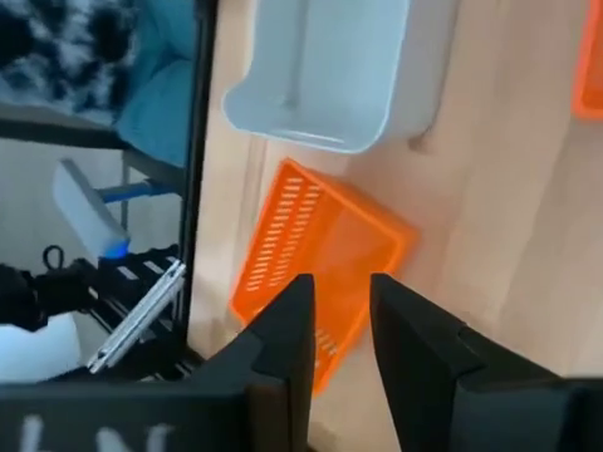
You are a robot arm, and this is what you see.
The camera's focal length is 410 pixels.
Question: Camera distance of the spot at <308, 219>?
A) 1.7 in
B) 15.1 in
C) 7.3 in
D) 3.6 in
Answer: B)

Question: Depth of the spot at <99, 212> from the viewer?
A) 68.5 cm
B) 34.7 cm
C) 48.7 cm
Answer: A)

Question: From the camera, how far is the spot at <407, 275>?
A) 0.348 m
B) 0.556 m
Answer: A)

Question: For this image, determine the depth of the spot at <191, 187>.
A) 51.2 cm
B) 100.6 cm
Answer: A)

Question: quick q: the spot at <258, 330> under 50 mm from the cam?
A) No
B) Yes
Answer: A)

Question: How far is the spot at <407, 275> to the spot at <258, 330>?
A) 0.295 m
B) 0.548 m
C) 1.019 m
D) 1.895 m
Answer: A)

